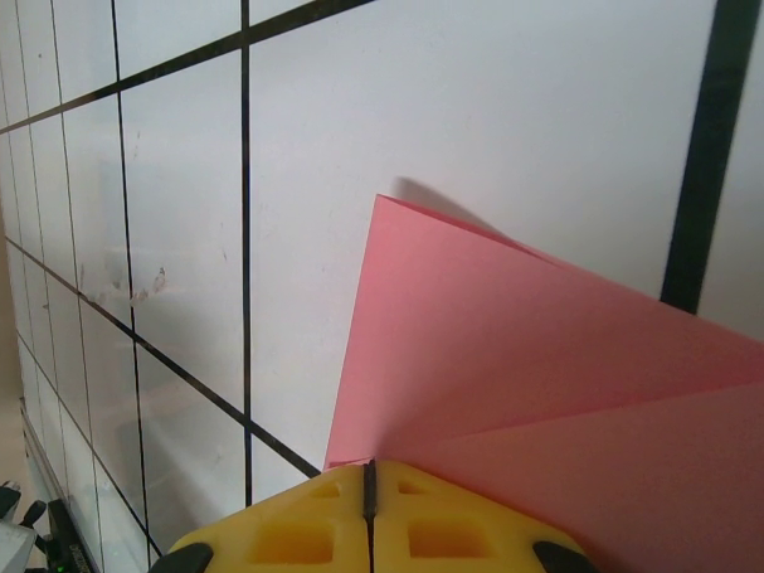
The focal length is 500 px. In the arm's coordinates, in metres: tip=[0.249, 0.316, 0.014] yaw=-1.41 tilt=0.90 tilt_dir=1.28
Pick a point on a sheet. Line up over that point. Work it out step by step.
Sheet: at (525, 365)
Going straight down, the gripper lands at: (394, 481)
Gap right in the image ≈ 0.030 m
Gap up in the image ≈ 0.029 m
Image right, in the arm's axes = (cos(yaw), sin(yaw)) = (cos(-1.41), sin(-1.41)) = (0.160, -0.987)
Image up, in the arm's axes = (-sin(yaw), cos(yaw)) = (0.987, 0.160)
Move = gap right · image right + gap up · image up = 0.030 · (0.160, -0.987) + 0.029 · (0.987, 0.160) = (0.033, -0.025) m
Target = tip + move = (0.249, 0.316) + (0.033, -0.025) = (0.282, 0.291) m
Distance to move = √(0.033² + (-0.025)²) = 0.041 m
Lined up before moving (within 0.02 m)? 0.041 ≥ 0.02, so no
